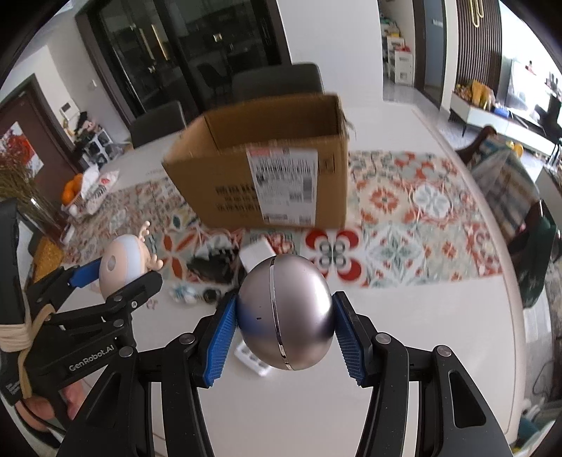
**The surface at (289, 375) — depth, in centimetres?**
22 centimetres.

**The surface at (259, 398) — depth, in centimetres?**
21 centimetres.

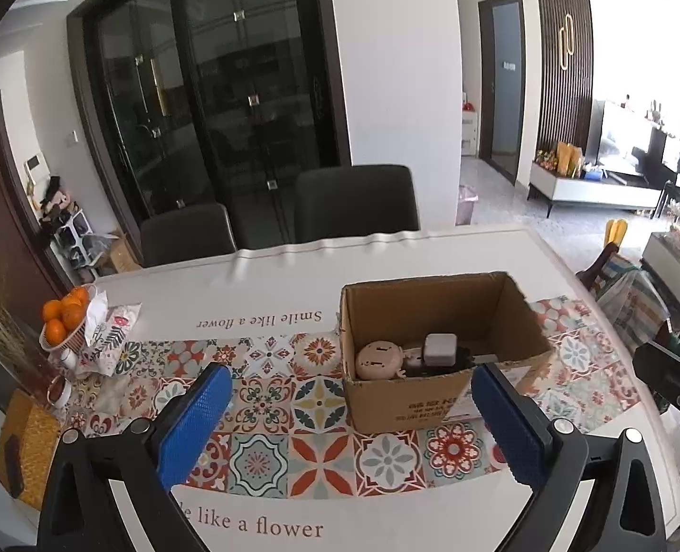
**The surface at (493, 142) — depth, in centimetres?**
309 centimetres.

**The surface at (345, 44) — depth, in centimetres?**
104 centimetres.

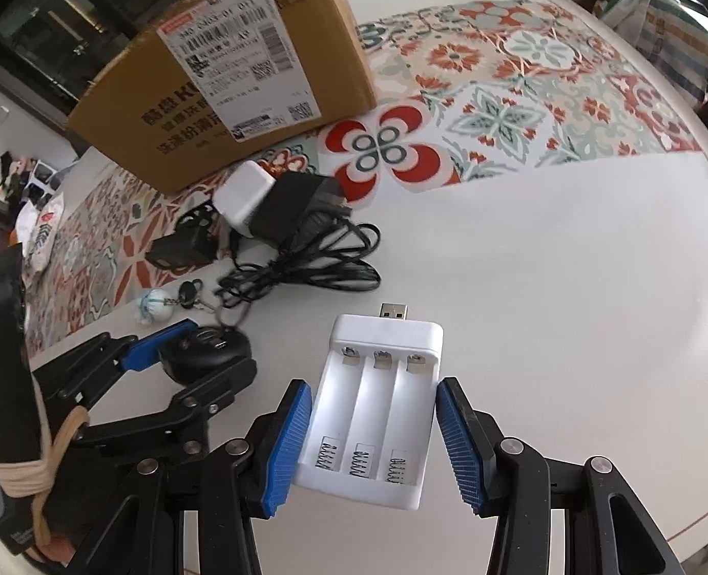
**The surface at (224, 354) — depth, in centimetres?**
16 centimetres.

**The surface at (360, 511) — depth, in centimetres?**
15 centimetres.

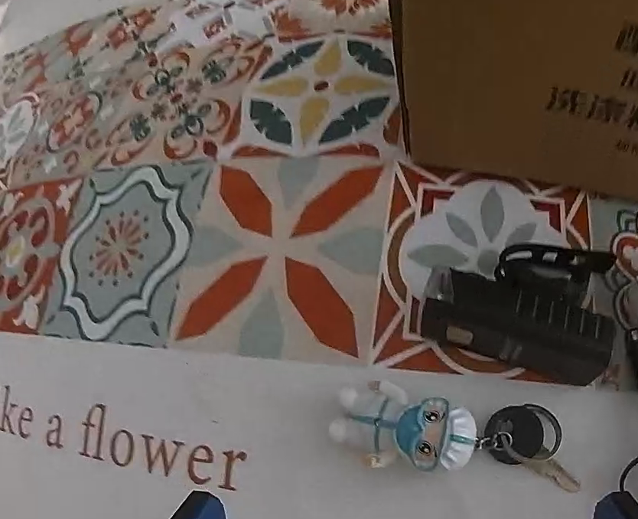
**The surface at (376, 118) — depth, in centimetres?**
23 centimetres.

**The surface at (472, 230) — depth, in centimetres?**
20 centimetres.

